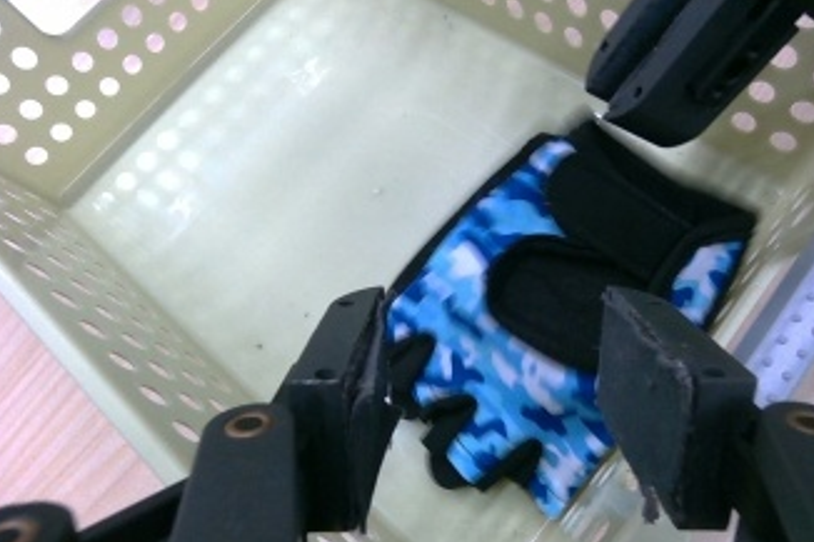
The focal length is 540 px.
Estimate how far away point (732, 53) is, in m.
0.118
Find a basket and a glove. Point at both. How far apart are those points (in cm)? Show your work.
Basket: at (203, 158), depth ≈ 25.3 cm
Glove: at (578, 223), depth ≈ 18.7 cm
Offset in the image plane ≈ 16.5 cm
Depth offset = 25.3 − 18.7 = 6.6 cm
Straight-line distance = √(offset in the image plane² + depth offset²) = √(16.5² + 6.6²) = 17.8 cm
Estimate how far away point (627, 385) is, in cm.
8.8
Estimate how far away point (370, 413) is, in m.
0.085
